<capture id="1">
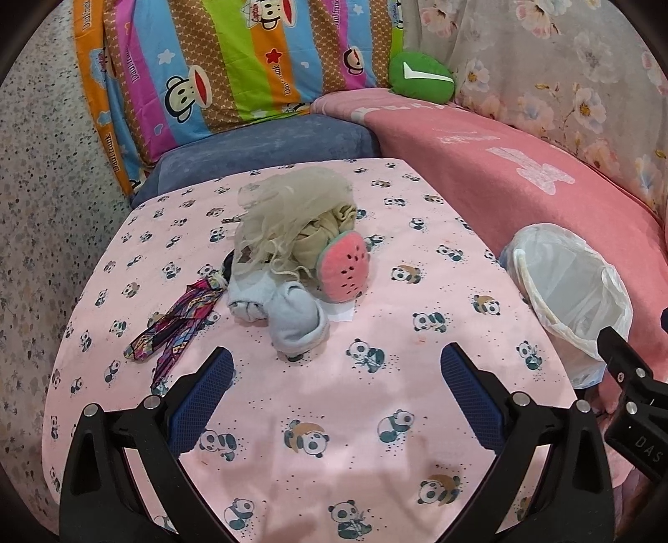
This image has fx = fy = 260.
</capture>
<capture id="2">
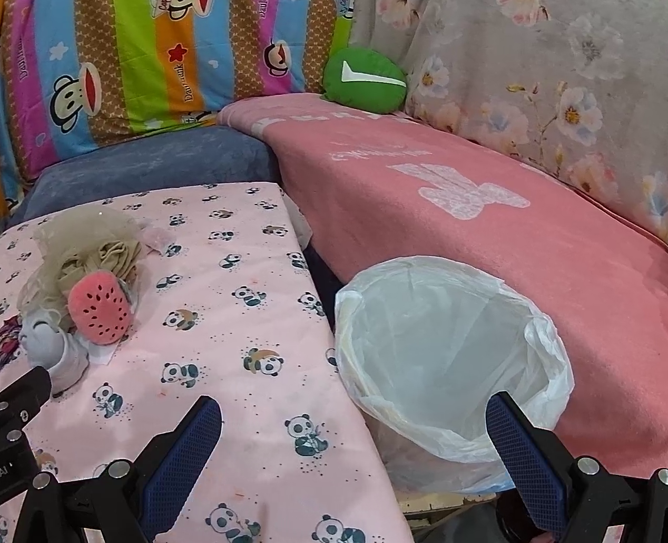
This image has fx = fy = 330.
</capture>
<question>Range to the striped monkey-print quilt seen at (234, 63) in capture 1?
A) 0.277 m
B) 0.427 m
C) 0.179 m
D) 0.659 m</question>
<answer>D</answer>
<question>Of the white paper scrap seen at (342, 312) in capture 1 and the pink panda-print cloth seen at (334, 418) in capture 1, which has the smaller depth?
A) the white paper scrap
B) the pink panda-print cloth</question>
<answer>B</answer>
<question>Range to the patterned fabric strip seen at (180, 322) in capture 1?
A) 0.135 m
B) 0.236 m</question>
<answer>B</answer>
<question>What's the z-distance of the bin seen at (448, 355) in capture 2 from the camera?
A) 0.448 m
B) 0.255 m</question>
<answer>A</answer>
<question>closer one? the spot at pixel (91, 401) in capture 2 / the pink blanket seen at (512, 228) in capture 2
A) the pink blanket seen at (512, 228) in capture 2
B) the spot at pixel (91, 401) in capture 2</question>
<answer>B</answer>
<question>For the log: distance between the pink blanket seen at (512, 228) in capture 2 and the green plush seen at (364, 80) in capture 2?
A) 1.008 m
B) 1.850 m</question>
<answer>A</answer>
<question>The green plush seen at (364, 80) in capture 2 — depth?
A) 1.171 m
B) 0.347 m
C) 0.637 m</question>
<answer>A</answer>
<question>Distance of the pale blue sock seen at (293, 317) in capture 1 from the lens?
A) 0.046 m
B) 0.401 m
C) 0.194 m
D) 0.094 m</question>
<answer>C</answer>
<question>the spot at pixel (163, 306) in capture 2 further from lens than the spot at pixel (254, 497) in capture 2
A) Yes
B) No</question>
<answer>A</answer>
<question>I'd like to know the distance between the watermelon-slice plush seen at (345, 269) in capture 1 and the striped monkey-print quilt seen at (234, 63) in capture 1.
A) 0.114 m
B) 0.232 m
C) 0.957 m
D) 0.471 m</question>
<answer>C</answer>
